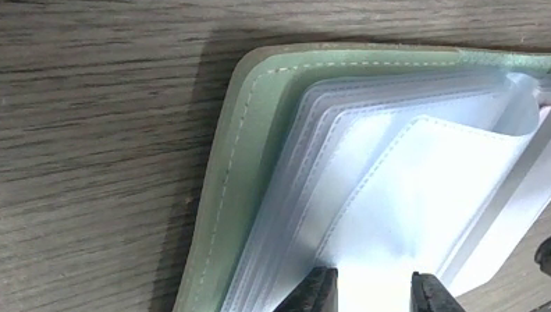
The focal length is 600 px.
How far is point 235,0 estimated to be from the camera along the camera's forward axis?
10.0 cm

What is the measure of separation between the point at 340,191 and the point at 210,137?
2.9 cm

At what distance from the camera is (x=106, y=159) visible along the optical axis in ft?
0.353

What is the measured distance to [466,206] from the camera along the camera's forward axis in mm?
159

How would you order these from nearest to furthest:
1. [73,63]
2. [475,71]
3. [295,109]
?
1. [73,63]
2. [295,109]
3. [475,71]

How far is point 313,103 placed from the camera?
110 mm

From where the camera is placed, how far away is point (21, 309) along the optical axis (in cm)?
12.0

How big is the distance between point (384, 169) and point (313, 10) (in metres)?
0.038

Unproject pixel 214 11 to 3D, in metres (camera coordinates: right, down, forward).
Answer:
(-0.009, -0.022, 0.099)

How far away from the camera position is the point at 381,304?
0.559 feet

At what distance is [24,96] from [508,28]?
0.107 metres

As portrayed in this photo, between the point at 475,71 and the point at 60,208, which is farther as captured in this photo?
the point at 475,71

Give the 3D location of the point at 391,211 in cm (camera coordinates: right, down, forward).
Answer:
(2.8, 1.3, 14.1)

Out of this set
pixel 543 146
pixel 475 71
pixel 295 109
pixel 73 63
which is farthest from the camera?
pixel 543 146

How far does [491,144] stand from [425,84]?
3.0 centimetres

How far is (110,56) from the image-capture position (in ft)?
0.314

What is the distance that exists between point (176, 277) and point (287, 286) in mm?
25

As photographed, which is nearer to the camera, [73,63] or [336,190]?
[73,63]

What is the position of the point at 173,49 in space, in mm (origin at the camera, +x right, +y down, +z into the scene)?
(-15, -16, 100)

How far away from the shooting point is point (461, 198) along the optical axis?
154mm

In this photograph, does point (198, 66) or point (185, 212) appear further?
point (185, 212)

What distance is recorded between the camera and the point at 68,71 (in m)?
0.094
